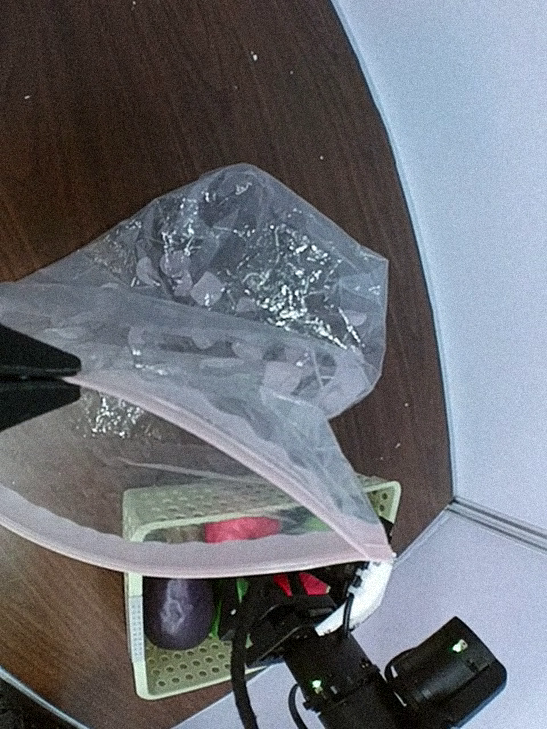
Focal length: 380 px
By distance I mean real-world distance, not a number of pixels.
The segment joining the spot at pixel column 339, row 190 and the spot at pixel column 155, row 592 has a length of 44.8 centimetres.
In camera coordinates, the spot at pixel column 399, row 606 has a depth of 53.3 centimetres.
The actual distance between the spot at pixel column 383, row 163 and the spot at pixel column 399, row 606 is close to 67.3 centimetres.
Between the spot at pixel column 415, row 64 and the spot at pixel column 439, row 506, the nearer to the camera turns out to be the spot at pixel column 415, row 64.
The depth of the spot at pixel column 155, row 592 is 28.9 centimetres.
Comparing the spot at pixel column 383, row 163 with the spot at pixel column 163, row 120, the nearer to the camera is the spot at pixel column 163, row 120.
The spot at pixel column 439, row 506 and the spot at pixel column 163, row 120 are 70.2 centimetres apart.
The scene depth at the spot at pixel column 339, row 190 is 39.2 centimetres.
